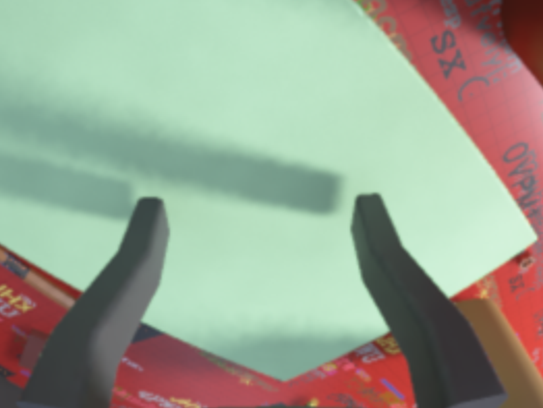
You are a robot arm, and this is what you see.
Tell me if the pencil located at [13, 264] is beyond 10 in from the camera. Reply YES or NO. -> NO.
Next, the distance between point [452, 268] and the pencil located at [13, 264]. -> 8.5 in.
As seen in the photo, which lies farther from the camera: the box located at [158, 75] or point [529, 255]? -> Point [529, 255].
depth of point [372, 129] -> 5.2 in.
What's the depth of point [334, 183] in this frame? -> 5.8 in.
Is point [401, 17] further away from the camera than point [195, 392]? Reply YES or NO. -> NO.
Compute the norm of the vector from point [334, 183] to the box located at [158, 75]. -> 2.6 in.
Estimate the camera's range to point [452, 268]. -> 7.2 in.
